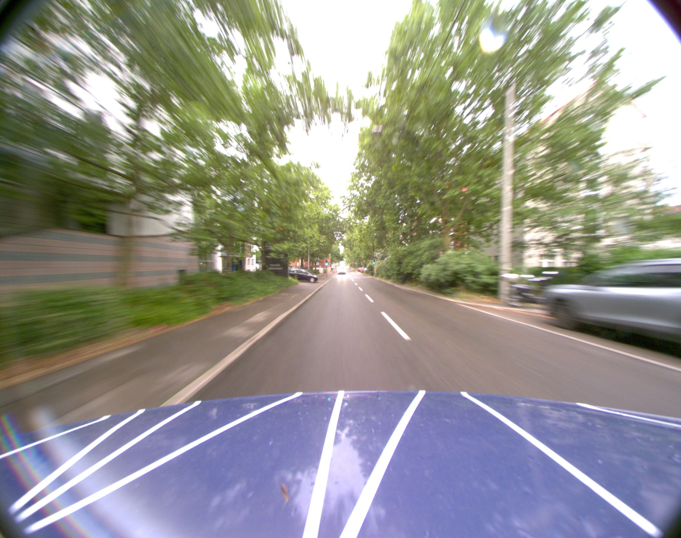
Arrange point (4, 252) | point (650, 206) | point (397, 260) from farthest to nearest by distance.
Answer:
point (397, 260) > point (650, 206) > point (4, 252)

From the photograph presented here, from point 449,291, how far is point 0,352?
13102 mm

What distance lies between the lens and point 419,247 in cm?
1869

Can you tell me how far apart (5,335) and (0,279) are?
6502 mm

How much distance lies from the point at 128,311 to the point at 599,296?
10.9m

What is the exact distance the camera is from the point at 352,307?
1040 centimetres

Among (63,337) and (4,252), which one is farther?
(4,252)

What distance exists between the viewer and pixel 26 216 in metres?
9.83

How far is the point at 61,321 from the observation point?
3818 mm

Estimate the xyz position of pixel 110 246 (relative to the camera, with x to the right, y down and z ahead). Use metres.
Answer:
(-10.66, -1.18, 11.02)

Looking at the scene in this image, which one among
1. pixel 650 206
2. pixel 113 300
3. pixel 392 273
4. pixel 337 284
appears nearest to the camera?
pixel 113 300

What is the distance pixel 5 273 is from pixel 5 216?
421 centimetres

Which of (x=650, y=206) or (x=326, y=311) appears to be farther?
(x=650, y=206)

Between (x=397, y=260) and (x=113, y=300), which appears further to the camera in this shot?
(x=397, y=260)

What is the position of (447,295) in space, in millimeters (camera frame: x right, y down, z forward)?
(5207, 1169, 11820)

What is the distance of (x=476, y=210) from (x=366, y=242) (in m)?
35.0

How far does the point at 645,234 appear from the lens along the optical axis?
1296cm

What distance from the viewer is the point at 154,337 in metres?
5.66

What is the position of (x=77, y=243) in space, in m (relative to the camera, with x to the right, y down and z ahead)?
(-10.42, -1.10, 9.42)

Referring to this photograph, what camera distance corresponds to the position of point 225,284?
985cm

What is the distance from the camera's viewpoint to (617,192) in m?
13.3

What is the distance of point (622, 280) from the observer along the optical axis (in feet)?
15.7

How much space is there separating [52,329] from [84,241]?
8.84 metres
